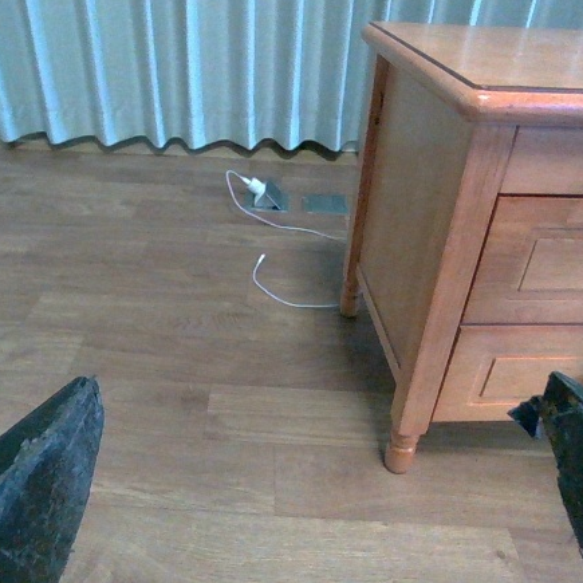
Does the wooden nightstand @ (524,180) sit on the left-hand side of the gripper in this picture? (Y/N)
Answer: N.
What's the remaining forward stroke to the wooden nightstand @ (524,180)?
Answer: Roughly 0.375 meters.
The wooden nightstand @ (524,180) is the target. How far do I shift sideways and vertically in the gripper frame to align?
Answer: 0.223 meters to the right, 0.082 meters down.
